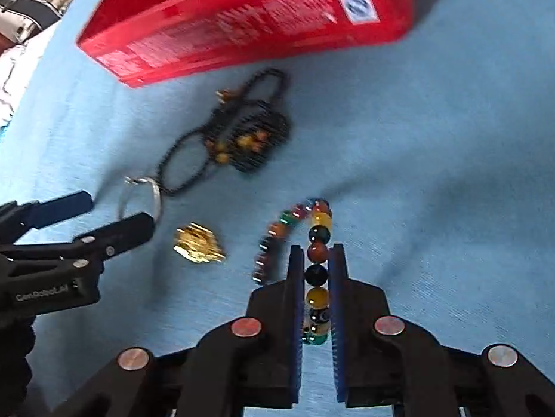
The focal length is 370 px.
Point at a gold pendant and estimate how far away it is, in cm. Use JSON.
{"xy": [197, 244], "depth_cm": 18.0}
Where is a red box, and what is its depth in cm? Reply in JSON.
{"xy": [157, 25], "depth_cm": 19.5}
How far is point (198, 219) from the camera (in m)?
0.195
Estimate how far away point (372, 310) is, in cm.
8.4
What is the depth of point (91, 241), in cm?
16.0
